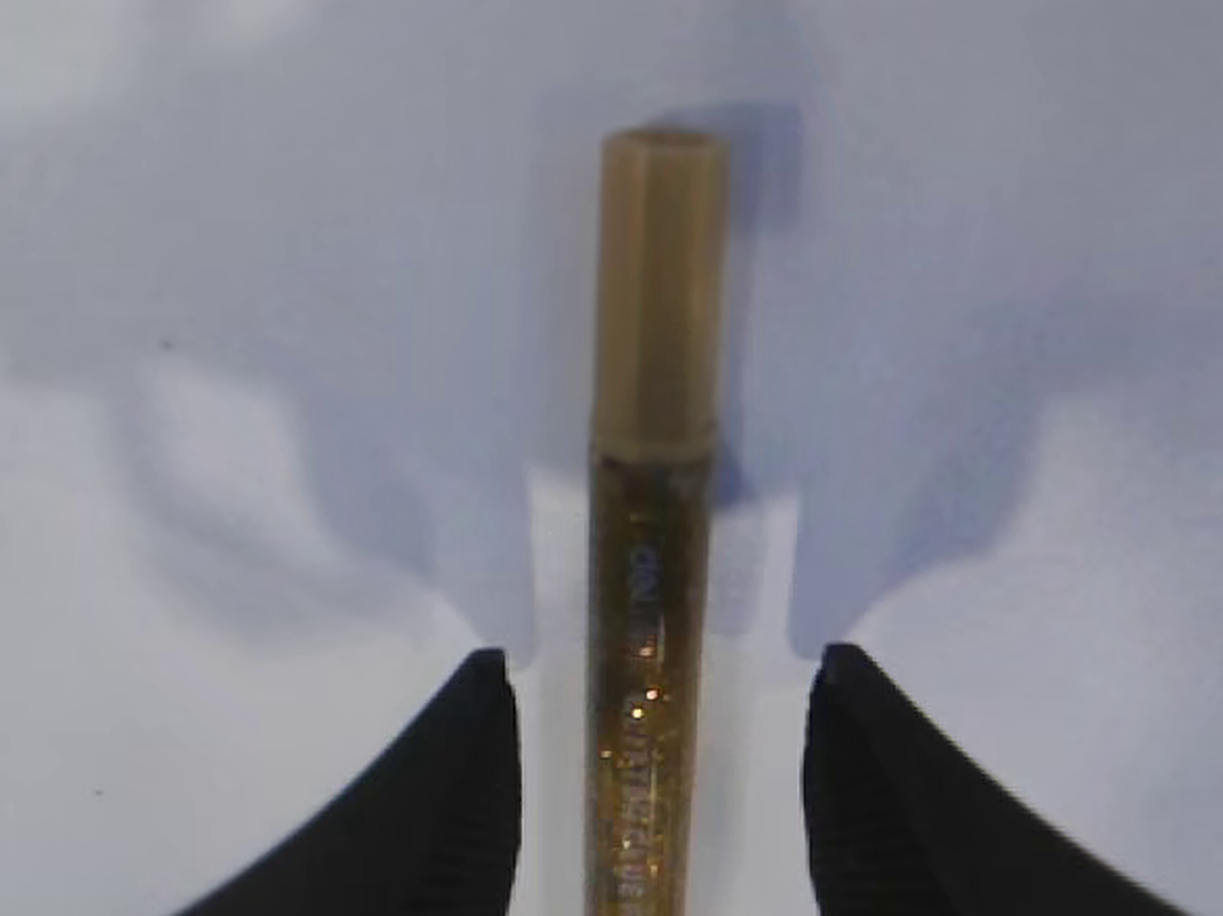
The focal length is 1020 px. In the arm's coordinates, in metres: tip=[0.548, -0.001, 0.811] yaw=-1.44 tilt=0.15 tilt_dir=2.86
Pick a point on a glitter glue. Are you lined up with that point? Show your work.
Glitter glue: pixel (648, 629)
Spot straight below the gripper: (659, 661)
Gap right in the image ≈ -0.001 m
Gap up in the image ≈ 0.004 m
Image right, in the arm's axes = (cos(yaw), sin(yaw)) = (cos(-1.44), sin(-1.44)) = (0.130, -0.991)
Image up, in the arm's axes = (-sin(yaw), cos(yaw)) = (0.991, 0.130)
Move = gap right × image right + gap up × image up = -0.001 × (0.130, -0.991) + 0.004 × (0.991, 0.130) = (0.004, 0.002) m
Goal = tip + move = (0.548, -0.001) + (0.004, 0.002) = (0.552, 0.001) m
Distance to move = √(0.004² + 0.002²) = 0.004 m
Lined up (within 0.02 m)? 0.004 < 0.02, so yes
